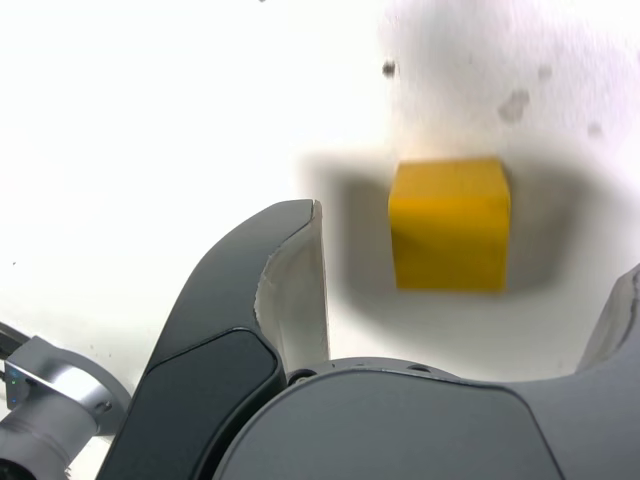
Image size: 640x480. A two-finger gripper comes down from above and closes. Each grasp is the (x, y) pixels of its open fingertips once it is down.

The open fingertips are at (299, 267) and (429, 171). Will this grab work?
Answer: No

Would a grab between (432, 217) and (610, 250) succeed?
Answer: No

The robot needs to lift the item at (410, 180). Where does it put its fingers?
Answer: [[373, 213], [529, 210]]

